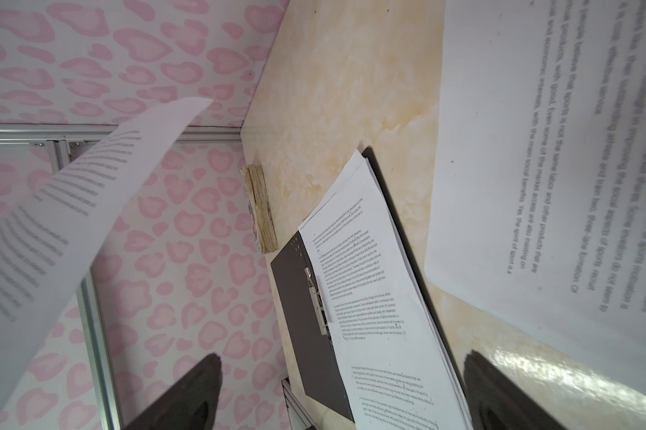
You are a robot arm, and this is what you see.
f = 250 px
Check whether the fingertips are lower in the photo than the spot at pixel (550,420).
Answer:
No.
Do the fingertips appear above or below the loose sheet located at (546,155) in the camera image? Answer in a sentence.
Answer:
The fingertips appear below the loose sheet located at (546,155) in the camera image.
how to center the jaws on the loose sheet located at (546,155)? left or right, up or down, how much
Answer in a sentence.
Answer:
The move is 11.5 cm to the right and 5.8 cm up.
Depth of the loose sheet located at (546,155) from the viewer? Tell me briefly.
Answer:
Around 13.7 cm.
